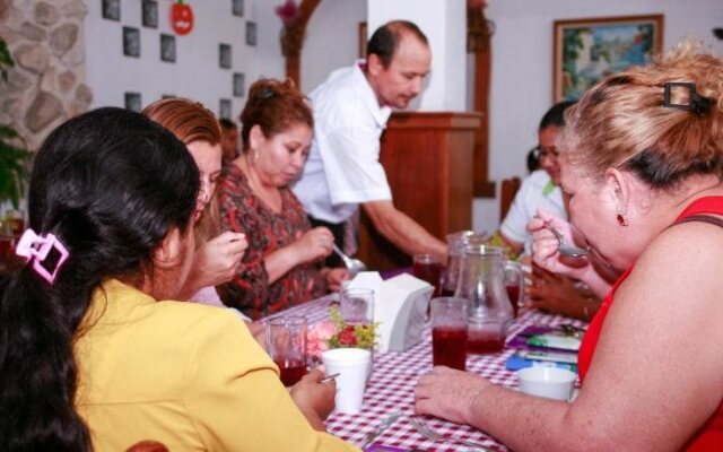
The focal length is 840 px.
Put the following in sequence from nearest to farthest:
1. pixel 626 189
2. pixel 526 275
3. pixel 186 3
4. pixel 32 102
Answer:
pixel 626 189 → pixel 526 275 → pixel 32 102 → pixel 186 3

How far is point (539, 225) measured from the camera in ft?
7.50

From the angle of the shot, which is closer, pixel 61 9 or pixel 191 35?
pixel 61 9

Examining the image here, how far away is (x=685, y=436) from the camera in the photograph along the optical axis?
1.27 metres

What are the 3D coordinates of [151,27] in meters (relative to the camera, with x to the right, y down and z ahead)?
(-1.49, -1.41, 5.98)

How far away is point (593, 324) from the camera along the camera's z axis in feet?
5.24

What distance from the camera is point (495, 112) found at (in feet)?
22.6

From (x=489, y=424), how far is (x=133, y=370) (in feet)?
2.28

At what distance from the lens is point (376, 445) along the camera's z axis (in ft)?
4.79

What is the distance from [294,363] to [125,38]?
15.0 ft

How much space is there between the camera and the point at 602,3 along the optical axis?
6.54 m

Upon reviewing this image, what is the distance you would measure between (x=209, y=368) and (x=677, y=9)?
238 inches

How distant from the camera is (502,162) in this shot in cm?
688

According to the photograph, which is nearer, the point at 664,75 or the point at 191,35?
the point at 664,75

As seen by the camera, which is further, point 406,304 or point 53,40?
point 53,40

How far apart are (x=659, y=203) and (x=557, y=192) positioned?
2.29m

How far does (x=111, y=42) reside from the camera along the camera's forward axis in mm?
5652

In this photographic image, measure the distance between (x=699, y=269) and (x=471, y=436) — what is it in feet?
1.71

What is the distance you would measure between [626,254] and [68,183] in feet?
3.07

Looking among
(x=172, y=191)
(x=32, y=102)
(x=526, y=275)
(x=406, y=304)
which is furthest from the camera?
(x=32, y=102)

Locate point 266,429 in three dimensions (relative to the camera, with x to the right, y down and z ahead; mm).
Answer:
(-126, 269, 1107)

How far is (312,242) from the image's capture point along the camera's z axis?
277 centimetres

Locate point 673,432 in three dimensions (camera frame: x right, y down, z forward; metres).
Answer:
(0.47, 0.31, 1.25)
